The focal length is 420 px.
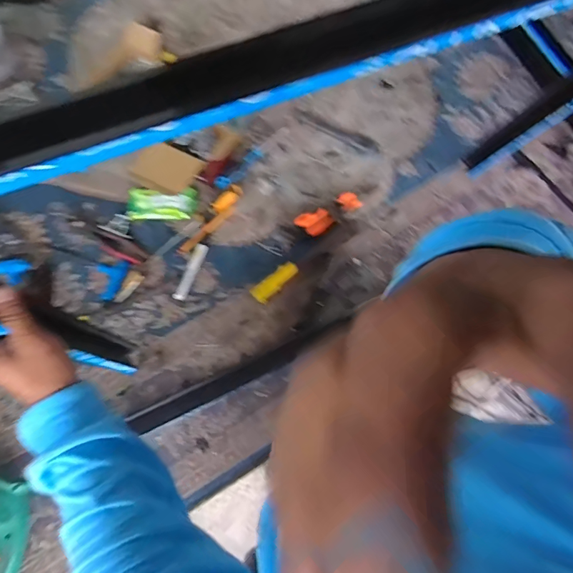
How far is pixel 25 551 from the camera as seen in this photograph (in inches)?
26.09

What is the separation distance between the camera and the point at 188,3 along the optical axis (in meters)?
1.030

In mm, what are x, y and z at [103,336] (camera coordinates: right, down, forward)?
(-260, 71, 604)

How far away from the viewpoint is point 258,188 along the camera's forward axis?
88.0 centimetres

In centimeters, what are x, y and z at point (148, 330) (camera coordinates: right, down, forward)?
(-25.9, 8.2, 79.3)

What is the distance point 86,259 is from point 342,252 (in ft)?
1.646

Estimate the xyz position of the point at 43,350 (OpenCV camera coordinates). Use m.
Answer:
(-0.228, 0.060, 0.399)

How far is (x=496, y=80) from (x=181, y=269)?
2.736 feet

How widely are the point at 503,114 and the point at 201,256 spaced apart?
757 mm

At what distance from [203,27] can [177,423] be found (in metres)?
0.930

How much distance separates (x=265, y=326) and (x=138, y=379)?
0.246 m

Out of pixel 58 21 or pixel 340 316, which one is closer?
pixel 340 316

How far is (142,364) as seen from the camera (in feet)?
2.537

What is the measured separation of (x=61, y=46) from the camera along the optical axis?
103.9 centimetres

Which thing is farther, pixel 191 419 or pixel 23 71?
pixel 23 71

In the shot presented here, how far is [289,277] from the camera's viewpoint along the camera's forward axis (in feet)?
2.582

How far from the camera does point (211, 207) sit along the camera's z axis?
2.757 ft

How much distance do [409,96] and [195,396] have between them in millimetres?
785

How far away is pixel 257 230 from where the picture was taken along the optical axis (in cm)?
85.5

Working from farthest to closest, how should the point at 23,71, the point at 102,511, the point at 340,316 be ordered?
the point at 23,71 → the point at 340,316 → the point at 102,511

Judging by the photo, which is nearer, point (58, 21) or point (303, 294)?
point (303, 294)

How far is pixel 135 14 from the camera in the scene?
1.027 m

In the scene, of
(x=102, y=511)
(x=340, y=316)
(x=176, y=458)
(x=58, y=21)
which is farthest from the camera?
(x=58, y=21)
